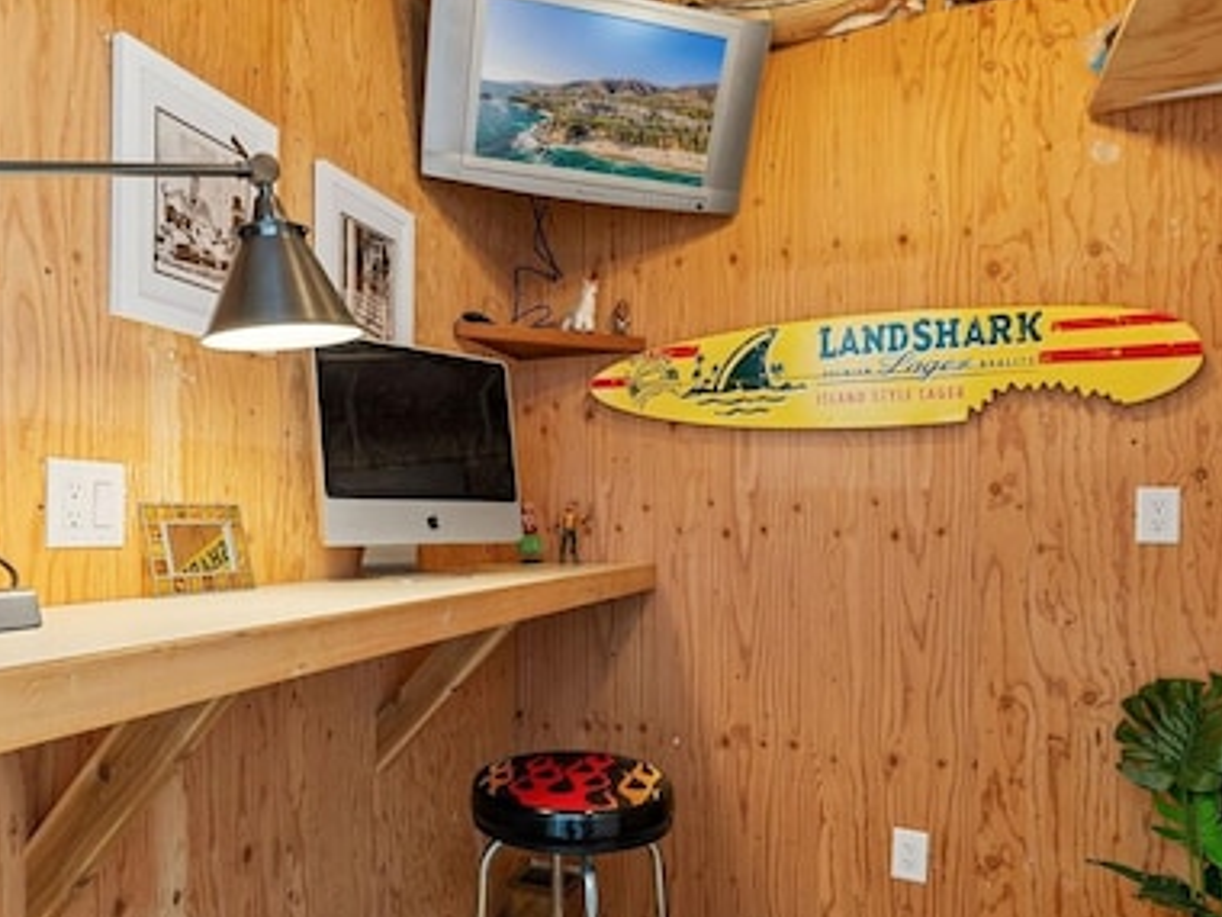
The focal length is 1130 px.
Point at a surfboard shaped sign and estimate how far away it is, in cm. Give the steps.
Pixel: (902, 365)
Edges: (593, 390), (1197, 345)
Span in the image = √((1197 − 593)² + (390 − 345)²) = 606 px
True span ≈ 134.0 cm
Depth = focal length × true span / span in the image = 1130 × 134.0 / 606 = 249.9 cm
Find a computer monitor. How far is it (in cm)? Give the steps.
Pixel: (413, 452)
Edges: (355, 342), (464, 542)
Span in the image = √((464 − 355)² + (542 − 342)²) = 228 px
True span ≈ 43.3 cm
Depth = focal length × true span / span in the image = 1130 × 43.3 / 228 = 214.6 cm
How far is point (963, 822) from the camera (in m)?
2.497
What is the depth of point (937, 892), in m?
2.522
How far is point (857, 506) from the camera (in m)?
2.571
